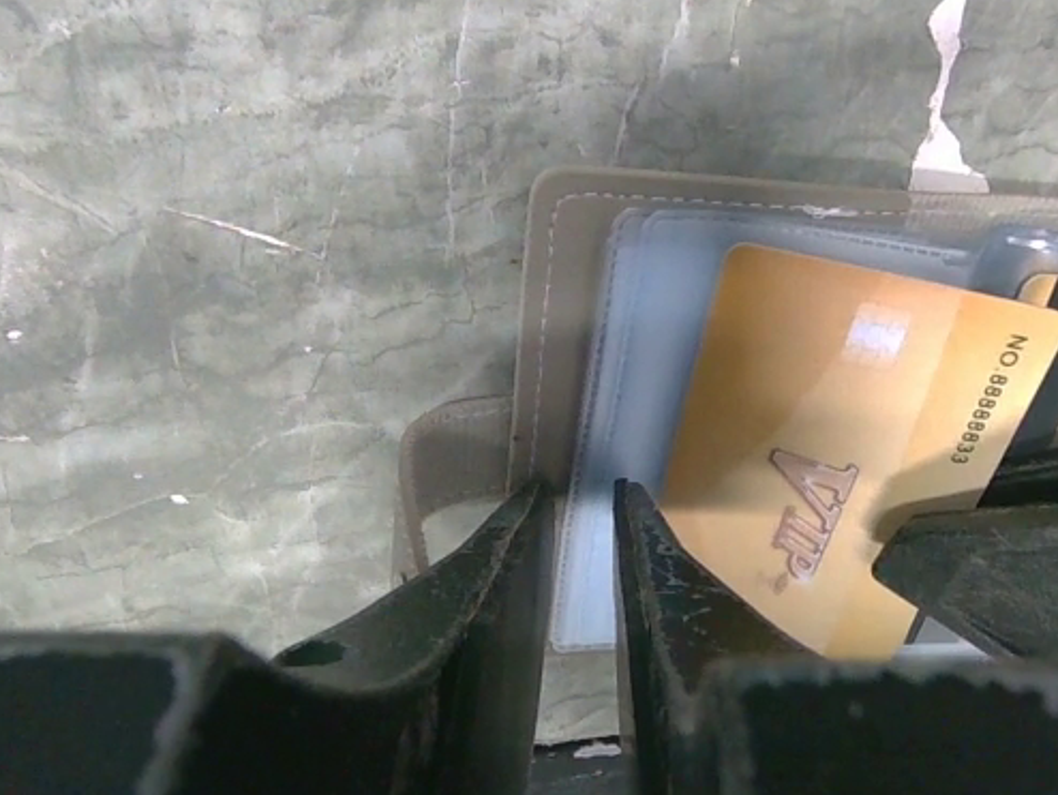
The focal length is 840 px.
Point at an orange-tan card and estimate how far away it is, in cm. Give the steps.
Position in the image: (857, 401)
Edges: (684, 413), (979, 493)
Size in the image = sqrt((979 - 684)^2 + (493 - 413)^2) = 306 px
Real size: about 5.4 cm
Depth = focal length * real size / size in the image = 840 * 5.4 / 306 = 14.8 cm
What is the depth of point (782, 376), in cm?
13.8
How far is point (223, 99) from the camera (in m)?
0.110
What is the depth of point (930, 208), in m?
0.136
